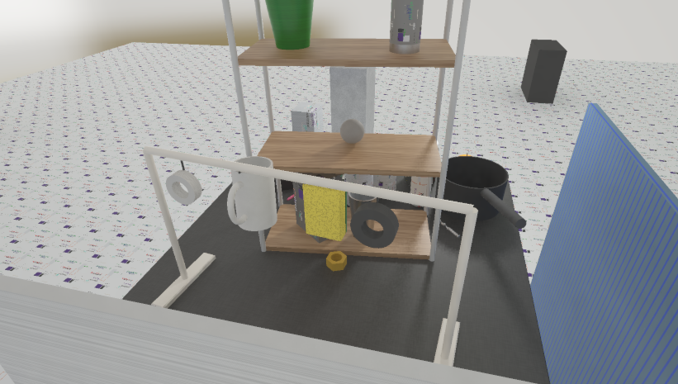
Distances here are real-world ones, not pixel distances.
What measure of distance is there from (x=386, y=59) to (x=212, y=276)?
0.55 meters

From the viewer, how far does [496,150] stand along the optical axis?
8.921 ft

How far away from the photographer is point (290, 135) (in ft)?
2.99

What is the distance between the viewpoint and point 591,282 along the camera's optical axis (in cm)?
89.2

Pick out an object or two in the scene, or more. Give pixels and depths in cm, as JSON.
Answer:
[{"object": "pot", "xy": [478, 178], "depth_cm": 108.9}, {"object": "nut", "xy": [336, 261], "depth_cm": 83.7}, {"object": "ball", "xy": [352, 130], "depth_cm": 83.0}]

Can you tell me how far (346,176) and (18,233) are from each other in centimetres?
195.4

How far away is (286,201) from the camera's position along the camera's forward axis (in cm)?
107.2

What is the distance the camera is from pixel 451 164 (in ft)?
3.53

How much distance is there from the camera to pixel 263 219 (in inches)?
25.76

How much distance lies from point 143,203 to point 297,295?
1783 millimetres

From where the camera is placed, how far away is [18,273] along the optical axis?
1777mm

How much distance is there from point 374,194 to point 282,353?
0.23 m

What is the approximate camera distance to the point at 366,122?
2.52 meters

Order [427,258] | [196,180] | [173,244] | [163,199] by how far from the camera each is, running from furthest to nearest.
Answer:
[427,258] > [173,244] > [163,199] > [196,180]

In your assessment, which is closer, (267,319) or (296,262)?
(267,319)

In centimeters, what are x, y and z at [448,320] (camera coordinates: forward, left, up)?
(60.2, -16.4, -19.4)

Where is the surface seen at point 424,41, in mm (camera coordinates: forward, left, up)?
(768, -165, 289)

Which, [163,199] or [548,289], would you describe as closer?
[163,199]
